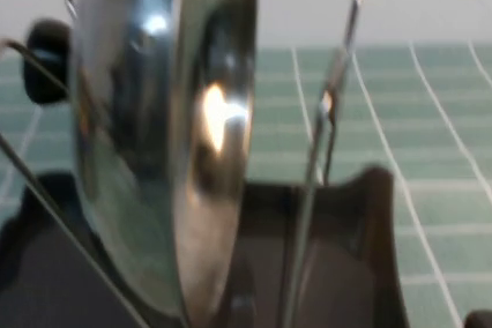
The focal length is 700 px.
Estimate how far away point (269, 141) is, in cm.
46.8
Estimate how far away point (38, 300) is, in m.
0.347
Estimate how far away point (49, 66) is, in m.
0.266
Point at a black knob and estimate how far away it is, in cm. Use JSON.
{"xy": [46, 42], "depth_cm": 26.5}
